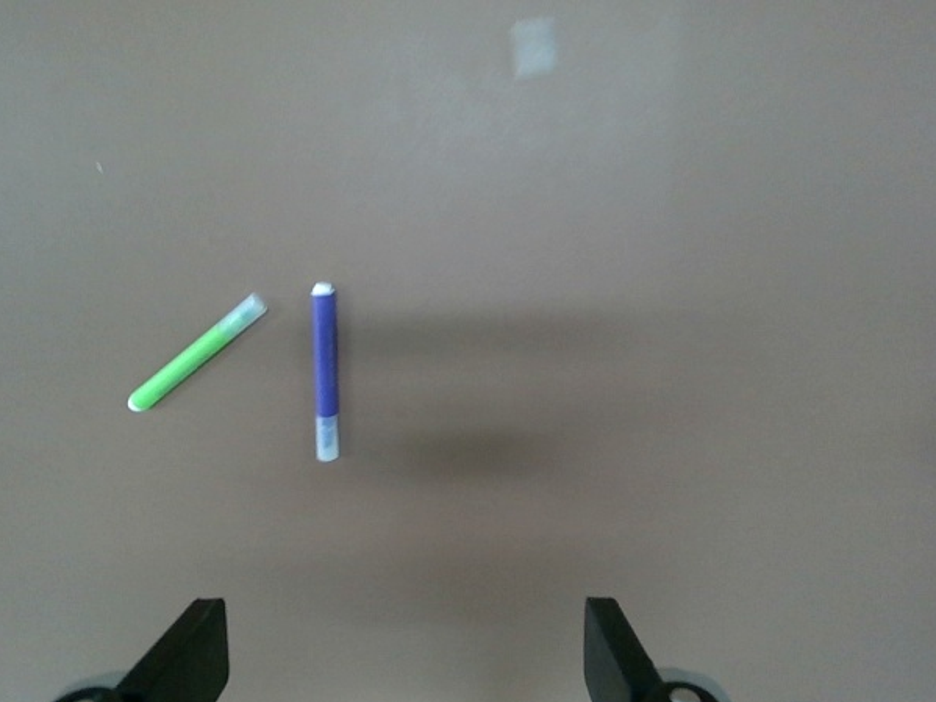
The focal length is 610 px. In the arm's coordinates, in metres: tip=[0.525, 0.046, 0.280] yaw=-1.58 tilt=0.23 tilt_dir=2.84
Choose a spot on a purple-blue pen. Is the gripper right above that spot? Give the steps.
Purple-blue pen: pixel (324, 296)
Where the gripper would land: (457, 345)
Gap right in the image ≈ -0.092 m
Gap up in the image ≈ 0.038 m
Image right, in the arm's axes = (cos(yaw), sin(yaw)) = (cos(-1.58), sin(-1.58)) = (-0.009, -1.000)
Image up, in the arm's axes = (-sin(yaw), cos(yaw)) = (1.000, -0.009)
Move = gap right × image right + gap up × image up = -0.092 × (-0.009, -1.000) + 0.038 × (1.000, -0.009) = (0.039, 0.092) m
New position = tip + move = (0.525, 0.046) + (0.039, 0.092) = (0.564, 0.138) m
Length of the move = √(0.039² + 0.092²) = 0.100 m
Lined up (within 0.02 m)? 0.100 ≥ 0.02, so no
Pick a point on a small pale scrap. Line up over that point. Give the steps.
Small pale scrap: pixel (536, 55)
Where the gripper would land: (457, 345)
Gap right in the image ≈ 0.052 m
Gap up in the image ≈ 0.188 m
Image right, in the arm's axes = (cos(yaw), sin(yaw)) = (cos(-1.58), sin(-1.58)) = (-0.009, -1.000)
Image up, in the arm's axes = (-sin(yaw), cos(yaw)) = (1.000, -0.009)
Move = gap right × image right + gap up × image up = 0.052 × (-0.009, -1.000) + 0.188 × (1.000, -0.009) = (0.188, -0.054) m
New position = tip + move = (0.525, 0.046) + (0.188, -0.054) = (0.713, -0.008) m
Length of the move = √(0.188² + (-0.054)²) = 0.196 m
Lined up already (within 0.02 m)? 0.196 ≥ 0.02, so no
